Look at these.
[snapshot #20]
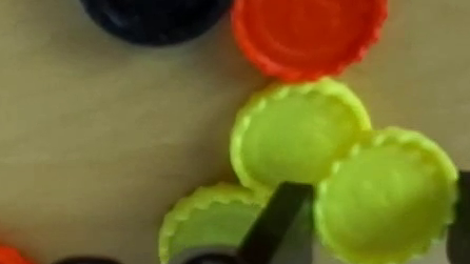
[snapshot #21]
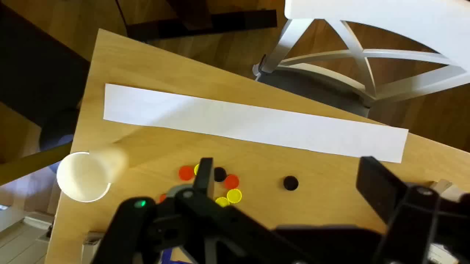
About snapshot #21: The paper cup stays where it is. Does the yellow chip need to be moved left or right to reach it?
left
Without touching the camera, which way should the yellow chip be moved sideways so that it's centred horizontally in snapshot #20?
left
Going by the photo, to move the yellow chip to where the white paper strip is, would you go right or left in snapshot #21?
left
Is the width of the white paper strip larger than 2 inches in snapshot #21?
yep
